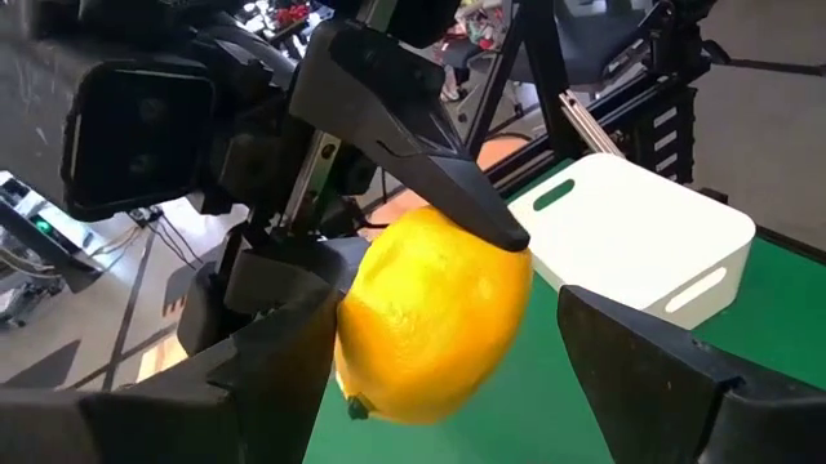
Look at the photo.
Relative to my fingertips, how far to the side is the lemon near (433,316)? No need to be exact.
left by 6mm
